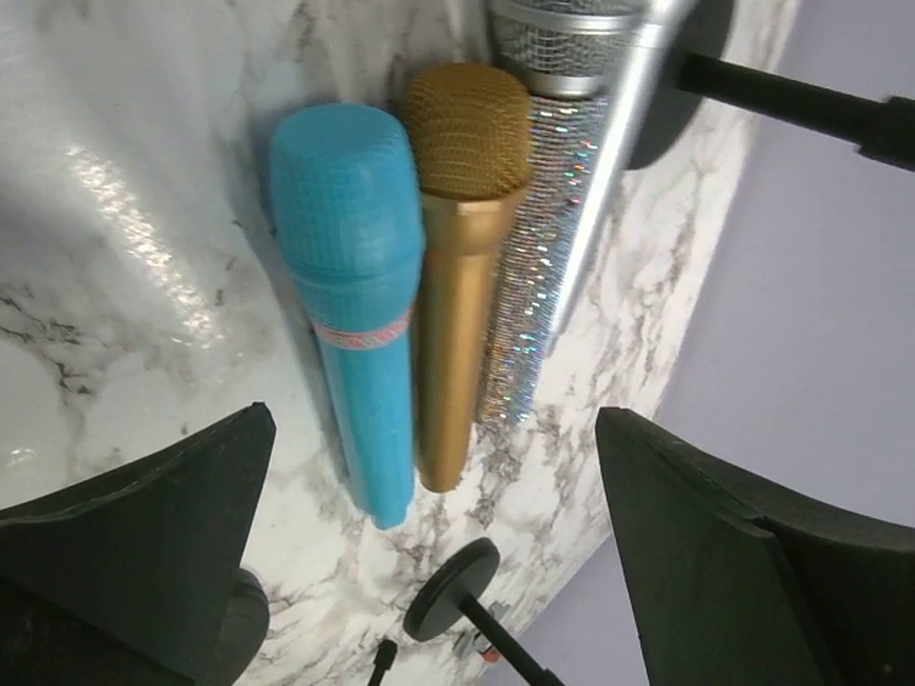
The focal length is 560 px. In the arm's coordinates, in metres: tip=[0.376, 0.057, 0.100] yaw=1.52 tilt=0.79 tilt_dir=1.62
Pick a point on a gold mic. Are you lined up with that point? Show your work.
Gold mic: at (465, 110)
Going straight down, the gripper lands at: (309, 315)
Offset right in the picture ≈ 0.059 m
Offset up in the picture ≈ 0.050 m
Picture right, in the arm's axes = (cos(yaw), sin(yaw)) = (cos(1.52), sin(1.52)) = (0.051, 0.999)
Picture up, in the arm's axes = (-sin(yaw), cos(yaw)) = (-0.999, 0.051)
Move = offset right × picture right + offset up × picture up = 0.059 × (0.051, 0.999) + 0.050 × (-0.999, 0.051) = (-0.047, 0.061) m
Goal = tip + move = (0.376, 0.057) + (-0.047, 0.061) = (0.329, 0.118) m
Length of the move = √((-0.047)² + 0.061²) = 0.077 m
Lined up (within 0.02 m)? 0.077 ≥ 0.02, so no
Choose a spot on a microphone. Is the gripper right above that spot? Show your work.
Microphone: at (345, 192)
Going straight down, the gripper lands at: (309, 315)
Offset right in the picture ≈ 0.012 m
Offset up in the picture ≈ 0.044 m
Picture right, in the arm's axes = (cos(yaw), sin(yaw)) = (cos(1.52), sin(1.52)) = (0.051, 0.999)
Picture up, in the arm's axes = (-sin(yaw), cos(yaw)) = (-0.999, 0.051)
Move = offset right × picture right + offset up × picture up = 0.012 × (0.051, 0.999) + 0.044 × (-0.999, 0.051) = (-0.043, 0.014) m
Goal = tip + move = (0.376, 0.057) + (-0.043, 0.014) = (0.333, 0.071) m
Length of the move = √((-0.043)² + 0.014²) = 0.045 m
Lined up (within 0.02 m)? 0.045 ≥ 0.02, so no
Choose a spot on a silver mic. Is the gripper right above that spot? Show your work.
Silver mic: at (586, 56)
Going straight down, the gripper lands at: (309, 315)
Offset right in the picture ≈ 0.104 m
Offset up in the picture ≈ 0.057 m
Picture right, in the arm's axes = (cos(yaw), sin(yaw)) = (cos(1.52), sin(1.52)) = (0.051, 0.999)
Picture up, in the arm's axes = (-sin(yaw), cos(yaw)) = (-0.999, 0.051)
Move = offset right × picture right + offset up × picture up = 0.104 × (0.051, 0.999) + 0.057 × (-0.999, 0.051) = (-0.052, 0.107) m
Goal = tip + move = (0.376, 0.057) + (-0.052, 0.107) = (0.324, 0.164) m
Length of the move = √((-0.052)² + 0.107²) = 0.119 m
Lined up (within 0.02 m)? 0.119 ≥ 0.02, so no
